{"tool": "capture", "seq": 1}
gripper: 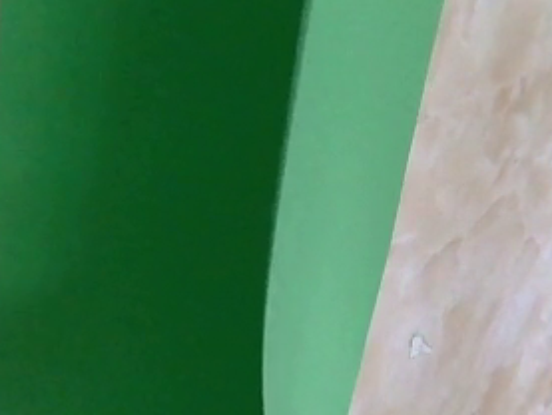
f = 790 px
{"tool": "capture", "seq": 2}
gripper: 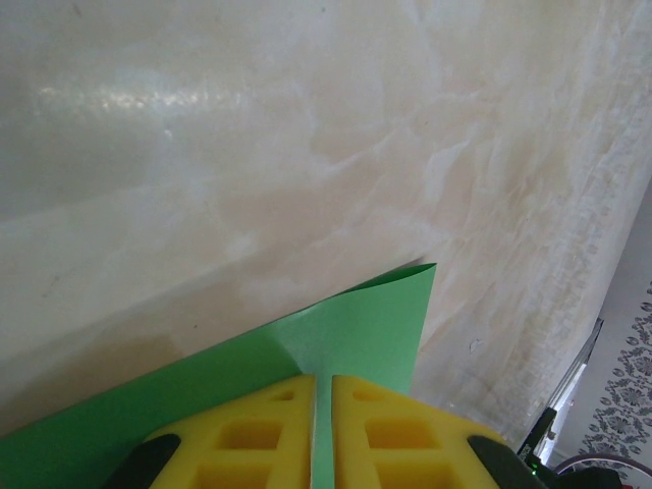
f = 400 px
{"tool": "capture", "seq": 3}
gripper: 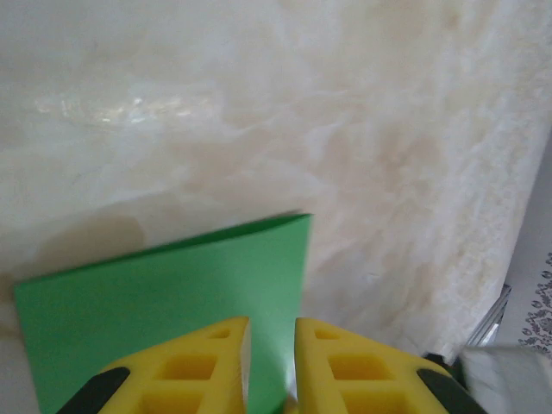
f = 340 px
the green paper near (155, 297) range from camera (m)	0.10
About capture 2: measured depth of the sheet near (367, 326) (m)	0.10
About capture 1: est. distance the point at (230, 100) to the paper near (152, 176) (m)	0.01
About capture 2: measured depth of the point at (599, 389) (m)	0.63
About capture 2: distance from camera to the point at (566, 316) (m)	0.34
